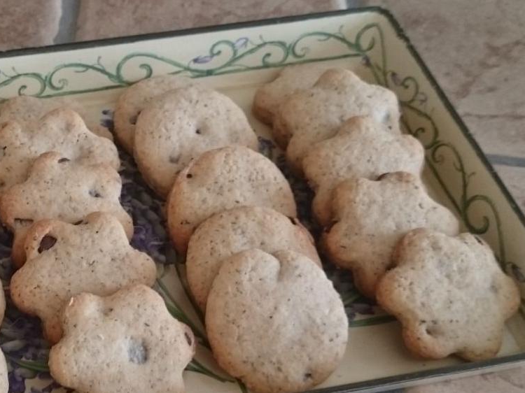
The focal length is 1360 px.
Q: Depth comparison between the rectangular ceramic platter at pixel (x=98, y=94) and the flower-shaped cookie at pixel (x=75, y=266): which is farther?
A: The rectangular ceramic platter
